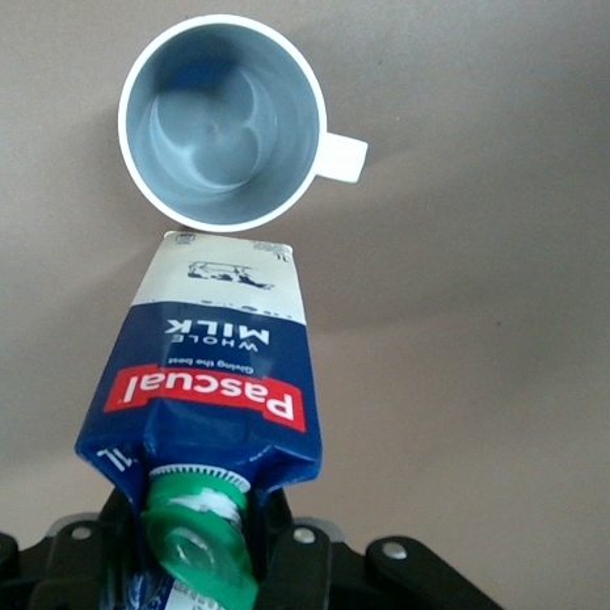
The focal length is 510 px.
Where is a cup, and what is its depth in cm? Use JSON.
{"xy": [224, 141], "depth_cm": 28.9}
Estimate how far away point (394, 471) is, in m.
0.389
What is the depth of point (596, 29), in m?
0.285
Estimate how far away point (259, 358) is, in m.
0.157
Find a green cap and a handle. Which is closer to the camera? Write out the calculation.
Green cap: pixel (196, 543), depth ≈ 12.3 cm
Handle: pixel (341, 154), depth ≈ 21.7 cm
Comparison: 12.3 < 21.7
Closer to the camera: green cap
